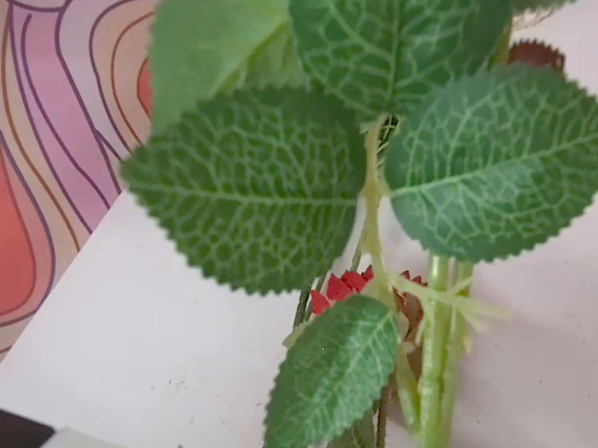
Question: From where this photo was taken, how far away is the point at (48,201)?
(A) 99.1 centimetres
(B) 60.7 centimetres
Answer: B

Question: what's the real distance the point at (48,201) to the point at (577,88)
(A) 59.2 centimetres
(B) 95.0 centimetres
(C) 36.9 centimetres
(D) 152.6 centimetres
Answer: A

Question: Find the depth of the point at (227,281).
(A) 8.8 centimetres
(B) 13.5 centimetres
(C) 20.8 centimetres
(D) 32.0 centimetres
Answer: A

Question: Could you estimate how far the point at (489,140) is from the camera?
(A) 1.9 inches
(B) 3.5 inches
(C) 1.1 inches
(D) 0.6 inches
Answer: B

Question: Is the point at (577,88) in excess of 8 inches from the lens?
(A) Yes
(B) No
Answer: B

